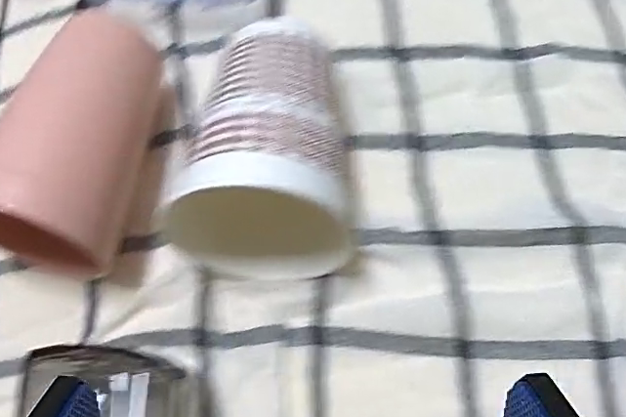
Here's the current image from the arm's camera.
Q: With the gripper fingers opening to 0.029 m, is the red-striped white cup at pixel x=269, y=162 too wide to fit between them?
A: yep
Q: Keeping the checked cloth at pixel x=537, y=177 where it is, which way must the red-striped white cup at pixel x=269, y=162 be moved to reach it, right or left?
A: right
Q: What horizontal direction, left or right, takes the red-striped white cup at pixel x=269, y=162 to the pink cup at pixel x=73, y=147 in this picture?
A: left
